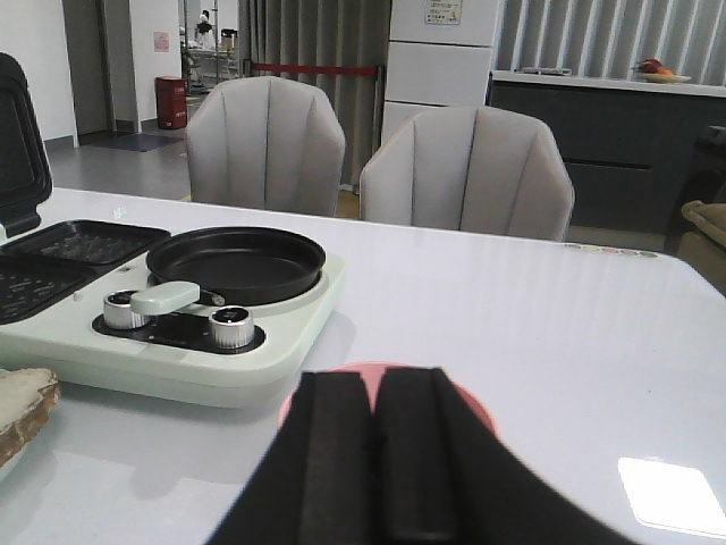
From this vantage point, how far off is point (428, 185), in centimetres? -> 134.2
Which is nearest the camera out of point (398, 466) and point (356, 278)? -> point (398, 466)
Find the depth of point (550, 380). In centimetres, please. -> 50.5
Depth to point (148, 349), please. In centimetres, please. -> 39.8
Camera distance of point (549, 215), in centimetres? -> 120.2
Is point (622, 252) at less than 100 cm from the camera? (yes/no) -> yes
